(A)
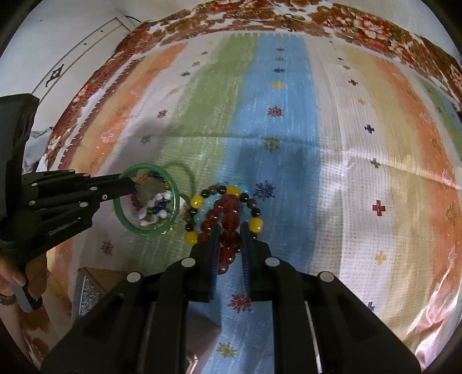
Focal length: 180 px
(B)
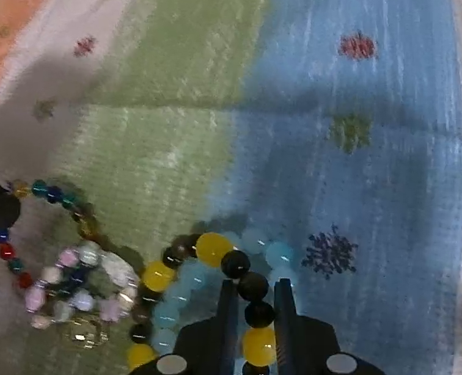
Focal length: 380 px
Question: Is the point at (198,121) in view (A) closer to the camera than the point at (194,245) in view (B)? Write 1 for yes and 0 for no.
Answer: 0

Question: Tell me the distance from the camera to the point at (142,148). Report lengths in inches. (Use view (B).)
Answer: about 7.7 in

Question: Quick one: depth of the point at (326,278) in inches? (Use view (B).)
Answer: about 5.8 in

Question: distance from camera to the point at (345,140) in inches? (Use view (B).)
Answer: about 6.7 in

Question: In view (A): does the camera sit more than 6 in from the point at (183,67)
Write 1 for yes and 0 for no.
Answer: 1

